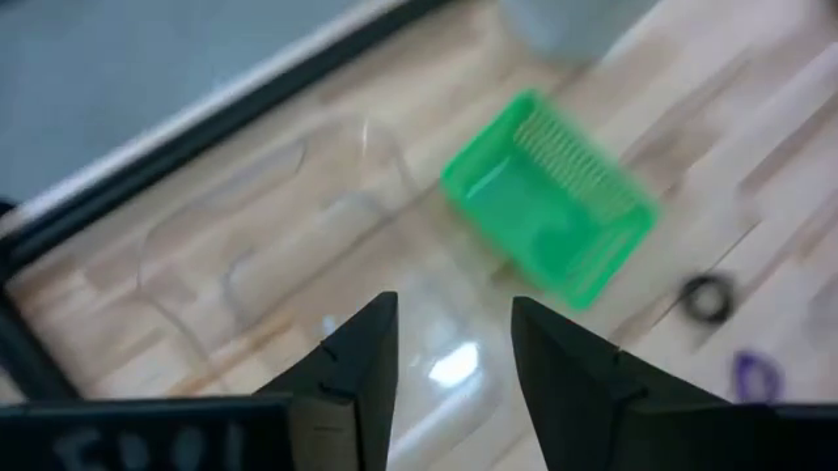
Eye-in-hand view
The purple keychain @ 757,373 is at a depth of 40 cm.
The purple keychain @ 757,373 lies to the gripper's right.
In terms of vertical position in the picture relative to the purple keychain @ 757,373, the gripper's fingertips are further up.
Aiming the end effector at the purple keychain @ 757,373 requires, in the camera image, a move down.
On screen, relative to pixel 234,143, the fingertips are lower.
